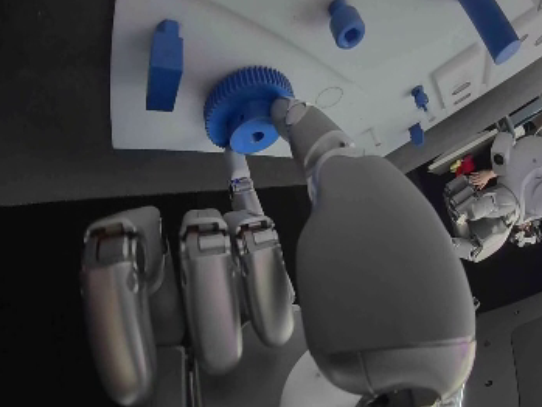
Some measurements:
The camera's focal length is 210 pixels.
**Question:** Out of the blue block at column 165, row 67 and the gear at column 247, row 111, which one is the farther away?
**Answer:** Looking at the blue block at column 165, row 67 and the gear at column 247, row 111, the one further back is the gear.

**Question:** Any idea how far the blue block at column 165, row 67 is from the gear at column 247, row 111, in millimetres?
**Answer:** The estimated distance from the gear at column 247, row 111 to the blue block at column 165, row 67 is 62 mm.

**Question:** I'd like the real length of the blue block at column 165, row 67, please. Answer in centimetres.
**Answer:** The physical length of the blue block at column 165, row 67 comes to roughly 3.2 cm.

